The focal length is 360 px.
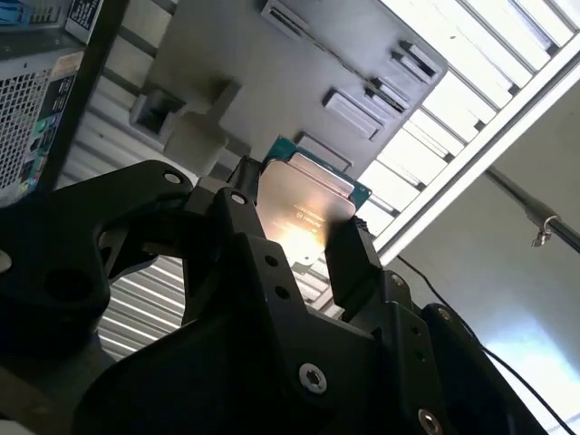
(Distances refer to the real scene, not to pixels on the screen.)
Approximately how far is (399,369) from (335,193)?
0.249ft

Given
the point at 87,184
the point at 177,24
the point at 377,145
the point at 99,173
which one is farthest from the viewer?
the point at 99,173

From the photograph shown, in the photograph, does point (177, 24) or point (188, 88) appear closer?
point (177, 24)

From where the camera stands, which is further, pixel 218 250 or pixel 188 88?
pixel 188 88

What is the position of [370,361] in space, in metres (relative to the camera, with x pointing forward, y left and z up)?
(0.083, -0.019, -0.034)

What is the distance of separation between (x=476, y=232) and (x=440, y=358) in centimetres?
149.1

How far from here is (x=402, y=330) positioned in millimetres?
88

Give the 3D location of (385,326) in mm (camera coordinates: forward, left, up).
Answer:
(92, -25, -28)

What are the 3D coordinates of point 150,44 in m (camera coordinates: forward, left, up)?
(0.306, 0.119, 0.148)

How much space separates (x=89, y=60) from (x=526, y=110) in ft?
1.293

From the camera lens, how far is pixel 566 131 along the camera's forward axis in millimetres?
1207

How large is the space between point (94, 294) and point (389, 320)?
69 millimetres

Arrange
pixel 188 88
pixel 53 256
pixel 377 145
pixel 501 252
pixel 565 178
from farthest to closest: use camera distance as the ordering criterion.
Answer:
pixel 501 252, pixel 565 178, pixel 377 145, pixel 188 88, pixel 53 256

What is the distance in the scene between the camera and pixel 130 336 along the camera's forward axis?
49.7cm

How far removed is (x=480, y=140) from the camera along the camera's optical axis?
0.351 metres

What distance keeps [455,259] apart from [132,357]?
5.274ft

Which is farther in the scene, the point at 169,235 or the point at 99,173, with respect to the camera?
the point at 99,173

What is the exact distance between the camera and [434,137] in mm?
351

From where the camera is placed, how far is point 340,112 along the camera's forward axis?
1.051 feet

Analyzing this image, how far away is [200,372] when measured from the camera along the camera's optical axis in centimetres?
6.4

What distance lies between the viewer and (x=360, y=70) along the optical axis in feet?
1.023

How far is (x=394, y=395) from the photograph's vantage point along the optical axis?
0.231 feet

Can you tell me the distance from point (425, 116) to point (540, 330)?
74.22 inches
